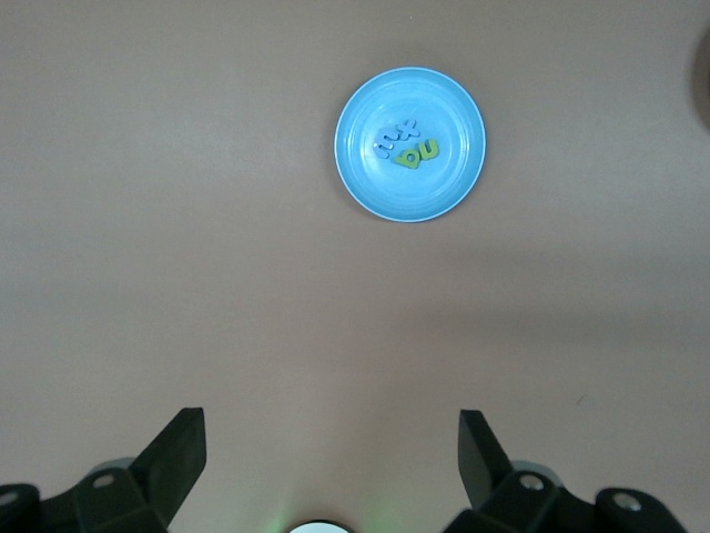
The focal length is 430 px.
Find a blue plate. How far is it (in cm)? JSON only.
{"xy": [411, 132], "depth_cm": 58.3}
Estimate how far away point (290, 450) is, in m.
0.684
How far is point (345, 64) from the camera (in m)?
0.580
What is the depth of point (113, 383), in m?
0.675
